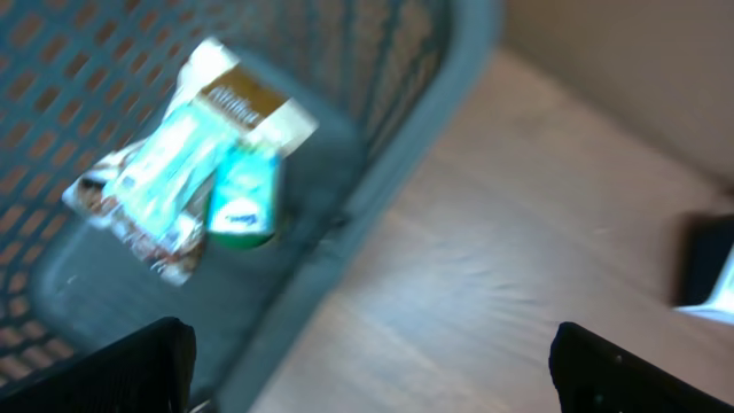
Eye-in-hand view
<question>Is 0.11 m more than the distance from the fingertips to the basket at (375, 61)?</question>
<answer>no</answer>
